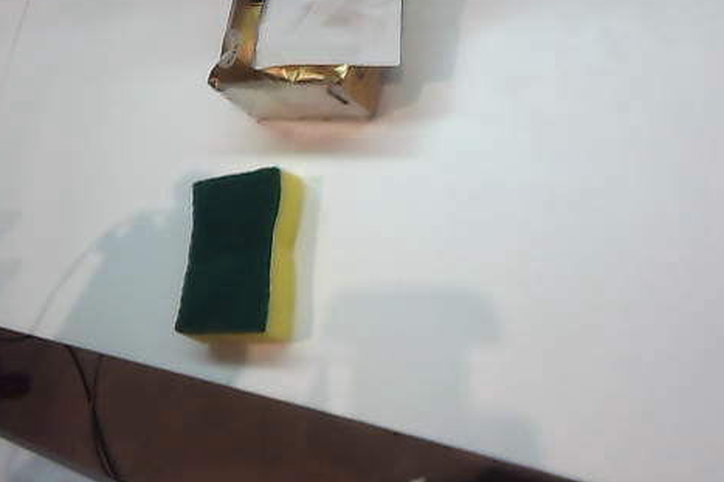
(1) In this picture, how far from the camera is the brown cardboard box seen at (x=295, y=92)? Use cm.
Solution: 41.9 centimeters
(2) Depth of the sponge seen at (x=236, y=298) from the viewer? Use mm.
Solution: 416 millimeters
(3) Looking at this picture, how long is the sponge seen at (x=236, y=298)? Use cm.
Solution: 10.4 centimeters
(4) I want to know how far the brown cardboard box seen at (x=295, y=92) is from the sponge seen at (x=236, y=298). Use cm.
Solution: 12.7 centimeters
